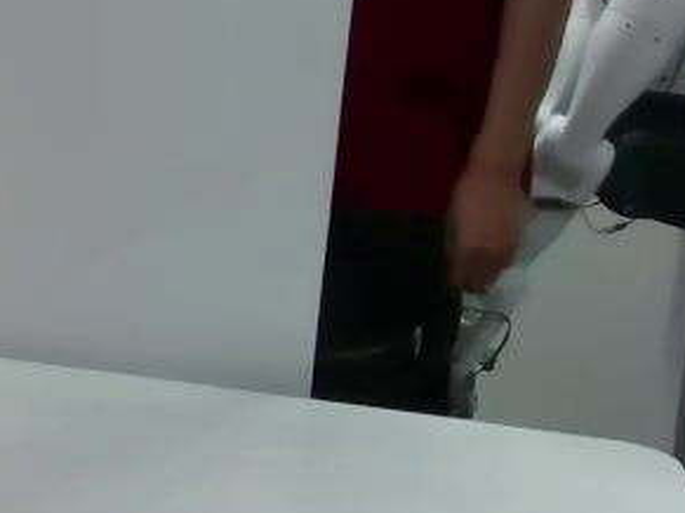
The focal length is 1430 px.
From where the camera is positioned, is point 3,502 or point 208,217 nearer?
point 3,502

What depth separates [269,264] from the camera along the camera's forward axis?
80.3cm

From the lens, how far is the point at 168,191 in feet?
2.624

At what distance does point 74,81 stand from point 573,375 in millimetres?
1771

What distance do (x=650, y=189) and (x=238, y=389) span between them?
1199 millimetres

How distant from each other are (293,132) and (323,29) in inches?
2.31

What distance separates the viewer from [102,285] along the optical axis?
808mm

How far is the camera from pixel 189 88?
2.596 feet

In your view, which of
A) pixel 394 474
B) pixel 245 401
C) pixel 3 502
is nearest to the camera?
pixel 3 502

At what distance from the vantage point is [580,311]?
2437mm

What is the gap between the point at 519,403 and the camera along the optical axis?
2.471 metres

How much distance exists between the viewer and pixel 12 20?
0.790 m

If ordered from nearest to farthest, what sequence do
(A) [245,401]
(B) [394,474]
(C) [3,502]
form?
(C) [3,502]
(B) [394,474]
(A) [245,401]

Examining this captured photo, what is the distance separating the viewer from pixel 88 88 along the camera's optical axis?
0.794 meters

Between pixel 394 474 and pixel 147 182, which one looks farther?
pixel 147 182

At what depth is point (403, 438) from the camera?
28.93 inches

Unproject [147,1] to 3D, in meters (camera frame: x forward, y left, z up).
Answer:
(0.786, 0.108, 0.141)

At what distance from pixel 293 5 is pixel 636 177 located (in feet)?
3.918

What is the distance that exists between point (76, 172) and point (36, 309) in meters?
0.083

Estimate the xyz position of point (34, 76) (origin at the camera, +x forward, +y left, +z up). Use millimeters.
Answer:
(794, 173, 102)

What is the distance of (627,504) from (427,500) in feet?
0.318

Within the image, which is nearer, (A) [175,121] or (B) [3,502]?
(B) [3,502]

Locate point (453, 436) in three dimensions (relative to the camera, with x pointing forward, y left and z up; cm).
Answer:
(75.0, -5.7, -9.3)
